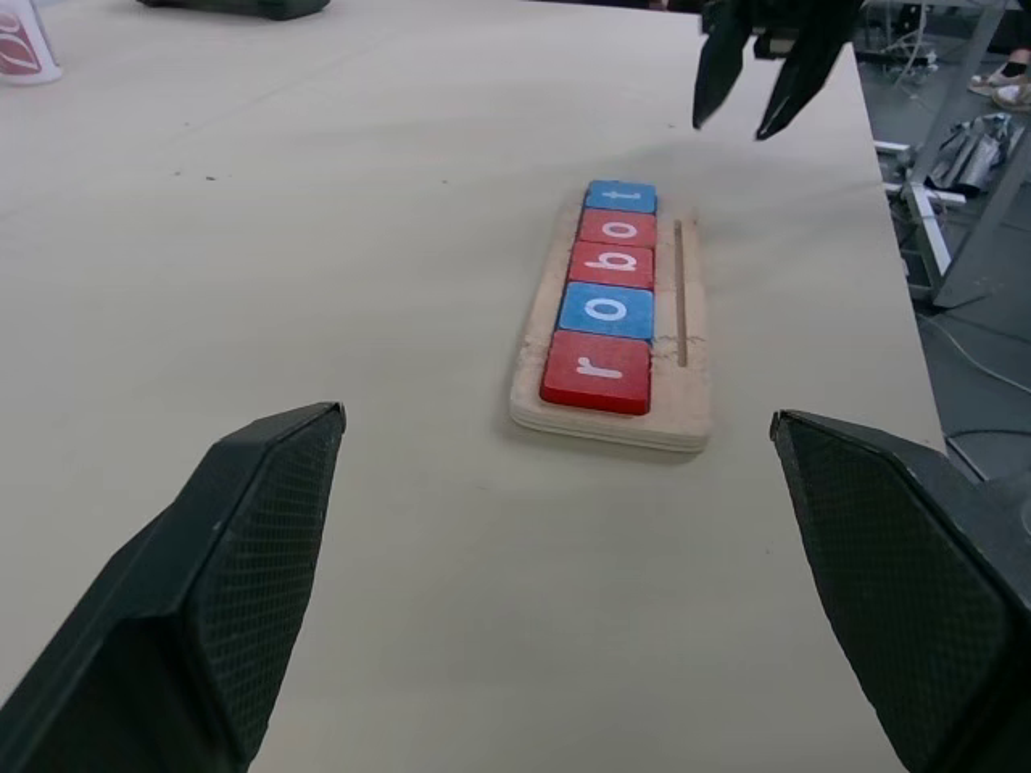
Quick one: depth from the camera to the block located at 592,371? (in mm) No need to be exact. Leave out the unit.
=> 195
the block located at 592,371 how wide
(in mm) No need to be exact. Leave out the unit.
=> 32
